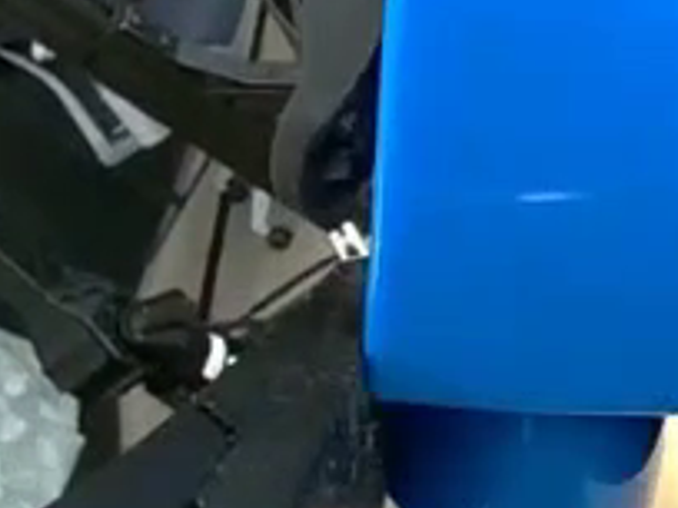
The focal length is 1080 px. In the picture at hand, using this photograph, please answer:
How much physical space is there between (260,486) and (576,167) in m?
0.032

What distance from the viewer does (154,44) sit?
0.598 metres

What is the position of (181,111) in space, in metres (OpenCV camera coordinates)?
(-0.088, -0.082, 0.626)

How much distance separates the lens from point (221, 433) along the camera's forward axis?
73 mm

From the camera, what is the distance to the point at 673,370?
84mm

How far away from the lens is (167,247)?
11.538ft

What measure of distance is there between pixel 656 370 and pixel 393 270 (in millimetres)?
22

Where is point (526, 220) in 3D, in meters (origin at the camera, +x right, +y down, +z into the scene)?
(0.014, -0.003, 0.081)

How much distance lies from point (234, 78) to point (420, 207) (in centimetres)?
54.6

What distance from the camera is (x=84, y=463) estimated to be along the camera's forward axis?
2.726 meters

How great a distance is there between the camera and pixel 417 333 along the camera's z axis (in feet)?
0.278

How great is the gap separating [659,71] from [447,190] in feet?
0.059

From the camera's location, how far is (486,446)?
91 mm

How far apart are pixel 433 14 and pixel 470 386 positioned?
0.029m

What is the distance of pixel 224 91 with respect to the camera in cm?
61.9

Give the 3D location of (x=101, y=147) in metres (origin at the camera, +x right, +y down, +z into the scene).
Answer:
(-0.559, -0.258, 2.655)

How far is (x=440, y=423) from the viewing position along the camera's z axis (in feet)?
0.301

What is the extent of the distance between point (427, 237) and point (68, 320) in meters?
0.750
